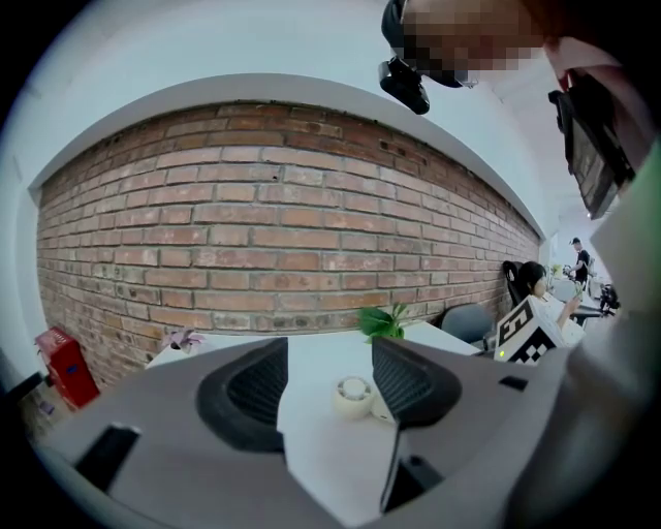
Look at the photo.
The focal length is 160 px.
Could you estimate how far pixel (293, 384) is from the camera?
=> 23.8 centimeters
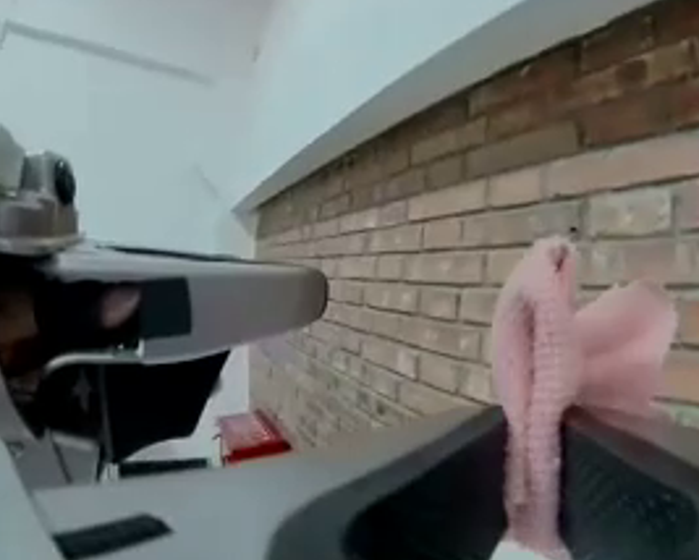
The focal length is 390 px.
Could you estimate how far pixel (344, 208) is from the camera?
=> 110.9 centimeters
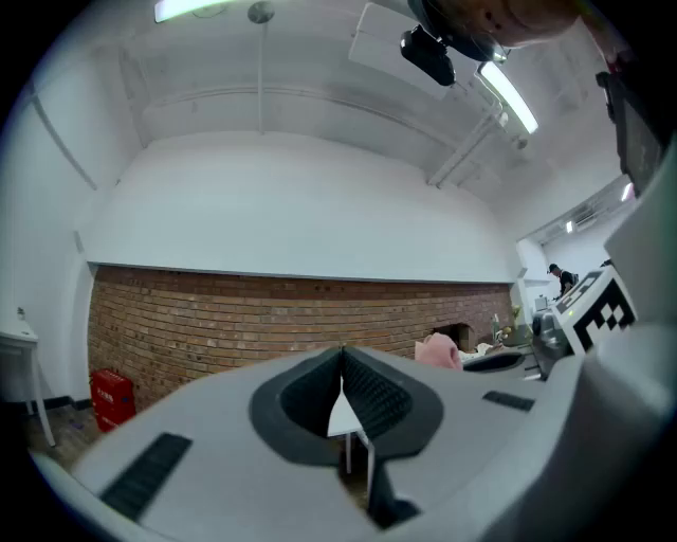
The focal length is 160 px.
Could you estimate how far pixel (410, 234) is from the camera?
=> 138.6 centimeters
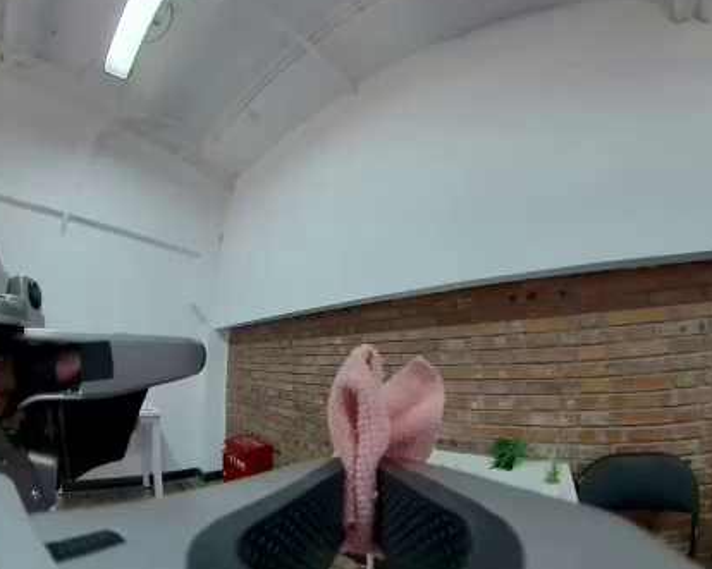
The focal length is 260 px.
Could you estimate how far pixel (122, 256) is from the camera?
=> 178.6 centimeters
